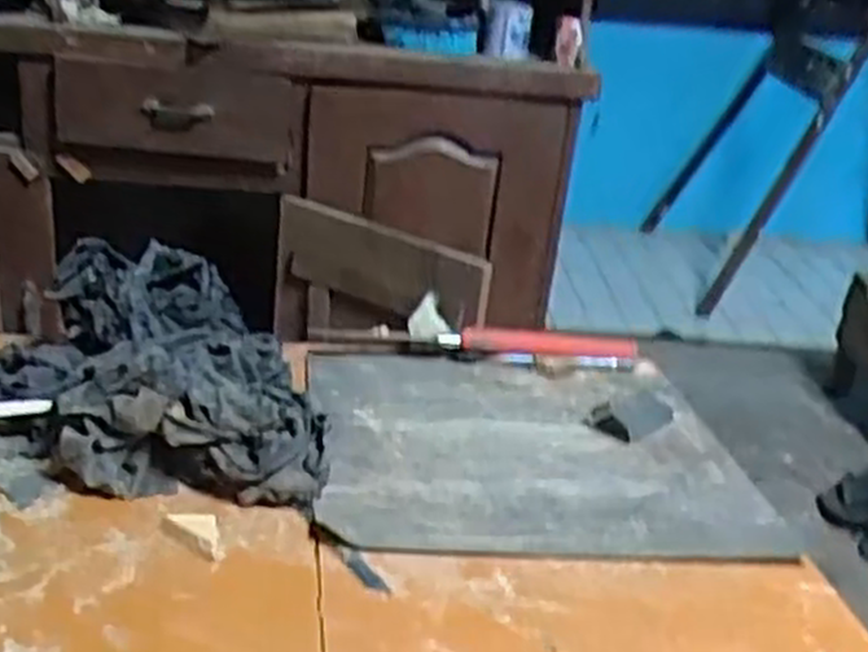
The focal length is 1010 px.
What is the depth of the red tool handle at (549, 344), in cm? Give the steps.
Endpoints: (436, 339), (639, 349)
Actual span ≈ 13.8 cm
Span in pixels = √((639 − 436)² + (349 − 339)²) = 203 px
Distance = focal length × actual span / span in pixels = 1010 × 13.8 / 203 = 68.7 cm
